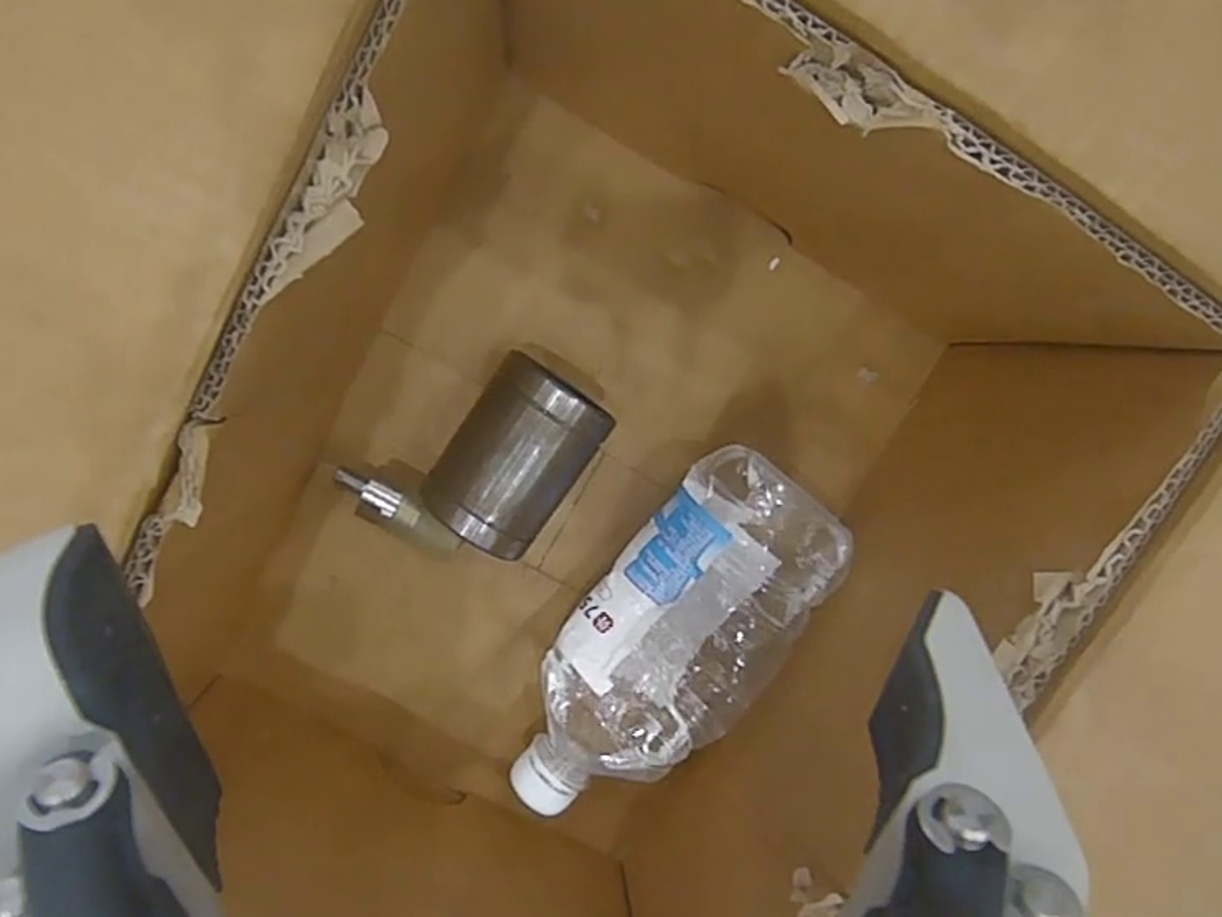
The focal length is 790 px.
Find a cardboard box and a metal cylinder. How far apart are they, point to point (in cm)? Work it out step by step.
Cardboard box: at (50, 111), depth: about 15.1 cm
Metal cylinder: at (520, 449), depth: about 30.0 cm
Gap in the image plane: about 10.1 cm
Depth gap = 30.0 - 15.1 = 14.9 cm
Straight-line distance = sqrt(gap in the image plane^2 + depth gap^2) = sqrt(10.1^2 + 14.9^2) = 18.0 cm
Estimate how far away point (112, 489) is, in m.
0.186
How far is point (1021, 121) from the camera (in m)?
0.173
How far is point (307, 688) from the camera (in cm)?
37.2
